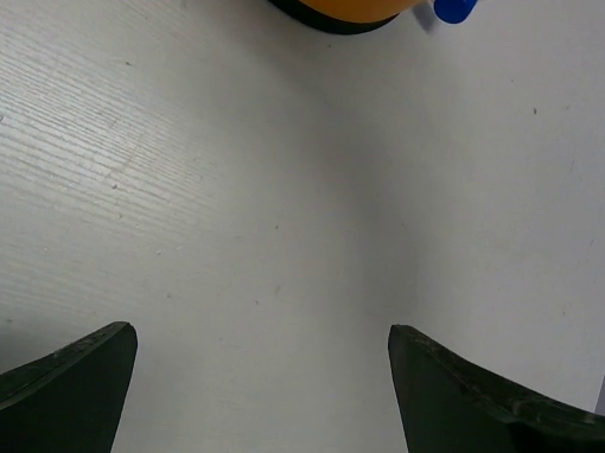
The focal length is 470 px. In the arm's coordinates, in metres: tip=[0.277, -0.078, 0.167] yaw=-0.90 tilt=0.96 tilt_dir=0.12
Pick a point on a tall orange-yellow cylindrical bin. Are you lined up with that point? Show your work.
Tall orange-yellow cylindrical bin: at (339, 13)
Where the gripper would land if lowered vertically: (112, 286)
Error right in the picture ≈ 0.144 m
Error up in the picture ≈ 0.177 m
Picture right, in the arm's axes = (cos(yaw), sin(yaw)) = (cos(-0.90), sin(-0.90)) = (0.622, -0.783)
Picture up, in the arm's axes = (-sin(yaw), cos(yaw)) = (0.783, 0.622)
Move = error right × picture right + error up × picture up = 0.144 × (0.622, -0.783) + 0.177 × (0.783, 0.622) = (0.228, -0.003) m
Target = tip + move = (0.277, -0.078) + (0.228, -0.003) = (0.505, -0.081) m
Distance to move = √(0.228² + (-0.003)²) = 0.228 m
Lined up (within 0.02 m)? 0.228 ≥ 0.02, so no
